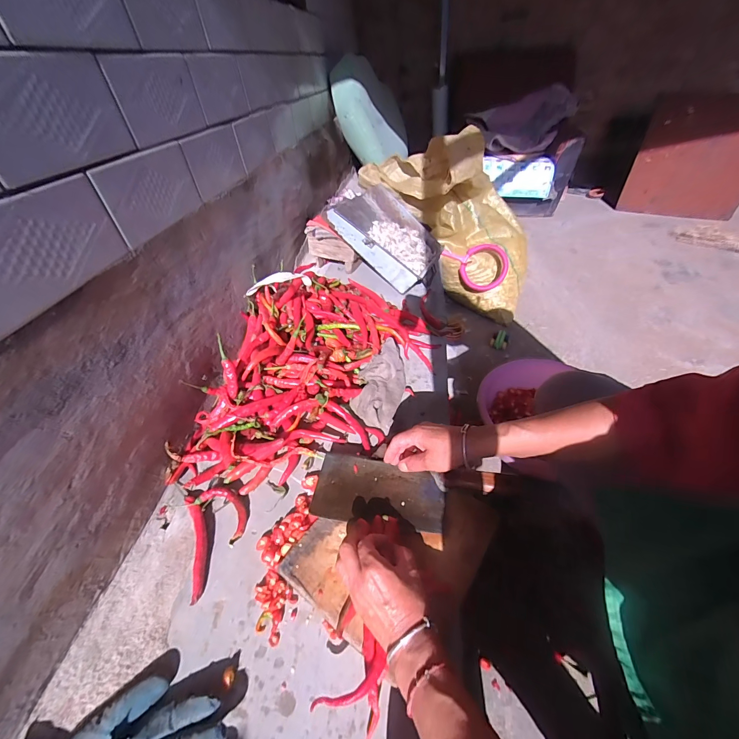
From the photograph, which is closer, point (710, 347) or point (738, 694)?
point (738, 694)

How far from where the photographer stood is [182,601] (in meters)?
0.43

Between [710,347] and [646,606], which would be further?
[710,347]

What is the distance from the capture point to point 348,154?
1.79 meters

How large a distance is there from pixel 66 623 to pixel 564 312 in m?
1.57

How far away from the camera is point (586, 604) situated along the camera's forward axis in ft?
2.03

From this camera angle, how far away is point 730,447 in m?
0.29

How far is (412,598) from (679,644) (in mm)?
274

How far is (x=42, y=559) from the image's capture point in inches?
14.58

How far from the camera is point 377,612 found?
345 mm

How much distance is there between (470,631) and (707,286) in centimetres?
185.2

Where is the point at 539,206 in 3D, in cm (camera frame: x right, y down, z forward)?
(113.9, -109.7, 228.8)

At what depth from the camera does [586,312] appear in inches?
53.11

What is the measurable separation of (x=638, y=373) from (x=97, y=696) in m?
1.47

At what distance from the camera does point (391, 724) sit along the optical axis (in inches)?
13.94

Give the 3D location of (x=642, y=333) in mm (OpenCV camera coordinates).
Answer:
(1018, -135, 1269)

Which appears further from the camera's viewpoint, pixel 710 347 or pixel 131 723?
pixel 710 347

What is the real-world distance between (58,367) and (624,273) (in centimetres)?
201.7

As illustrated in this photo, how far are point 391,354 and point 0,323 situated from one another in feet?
1.72

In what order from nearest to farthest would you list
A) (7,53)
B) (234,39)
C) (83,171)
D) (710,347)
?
1. (7,53)
2. (83,171)
3. (234,39)
4. (710,347)

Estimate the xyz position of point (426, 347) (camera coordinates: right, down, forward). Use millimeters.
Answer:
(135, -52, 805)

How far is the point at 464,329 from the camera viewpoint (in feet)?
4.16

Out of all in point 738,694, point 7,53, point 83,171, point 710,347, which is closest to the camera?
point 738,694
